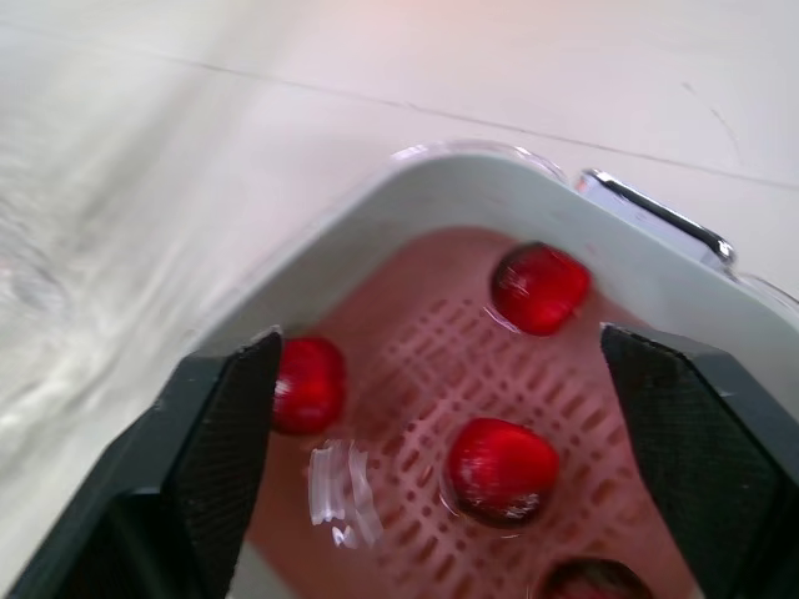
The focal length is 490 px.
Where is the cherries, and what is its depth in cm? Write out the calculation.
Pixel: (502, 464)
Endpoints: (449, 454), (549, 492)
Size in the image = sqrt((549 - 449)**2 + (492 - 454)**2) = 107 px
True size ~ 2.9 cm
Depth = focal length * true size / size in the image = 490 * 2.9 / 107 = 13.3 cm
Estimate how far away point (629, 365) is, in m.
0.092
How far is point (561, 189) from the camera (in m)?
0.154
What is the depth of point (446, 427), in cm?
15.5
